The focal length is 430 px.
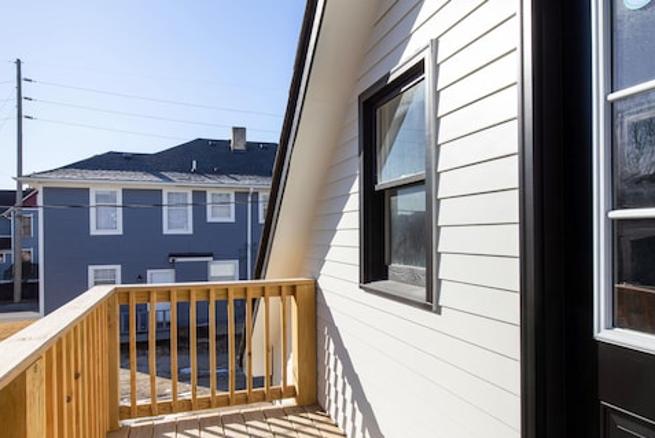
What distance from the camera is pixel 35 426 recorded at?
1258 millimetres

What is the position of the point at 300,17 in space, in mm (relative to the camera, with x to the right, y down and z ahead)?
(-188, -1351, 2956)

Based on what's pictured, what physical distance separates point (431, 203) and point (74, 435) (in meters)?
1.92

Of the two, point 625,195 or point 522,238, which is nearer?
point 625,195

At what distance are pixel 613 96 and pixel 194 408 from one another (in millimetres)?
3142

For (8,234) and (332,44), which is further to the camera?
(8,234)

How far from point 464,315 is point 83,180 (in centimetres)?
1283

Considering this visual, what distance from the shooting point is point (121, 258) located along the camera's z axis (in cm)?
1258

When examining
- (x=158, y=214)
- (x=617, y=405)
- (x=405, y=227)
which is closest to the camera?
(x=617, y=405)

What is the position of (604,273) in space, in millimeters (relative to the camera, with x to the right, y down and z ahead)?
(746, 150, 1180)

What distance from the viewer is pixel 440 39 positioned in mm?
1916

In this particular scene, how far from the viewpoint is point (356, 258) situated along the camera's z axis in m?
2.83

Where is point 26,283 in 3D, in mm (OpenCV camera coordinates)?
(-14173, 3050, 19843)

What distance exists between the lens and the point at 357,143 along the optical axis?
2.86 m

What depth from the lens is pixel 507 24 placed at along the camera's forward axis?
1.50 metres

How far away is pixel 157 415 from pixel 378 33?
296 centimetres

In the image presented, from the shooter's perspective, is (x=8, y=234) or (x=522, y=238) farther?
(x=8, y=234)

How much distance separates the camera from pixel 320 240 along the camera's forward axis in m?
3.55

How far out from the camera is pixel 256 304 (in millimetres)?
4571

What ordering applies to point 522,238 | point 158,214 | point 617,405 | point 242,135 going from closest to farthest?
point 617,405 → point 522,238 → point 158,214 → point 242,135

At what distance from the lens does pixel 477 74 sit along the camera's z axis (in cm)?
166

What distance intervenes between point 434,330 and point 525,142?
91 centimetres

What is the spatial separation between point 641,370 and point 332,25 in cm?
232
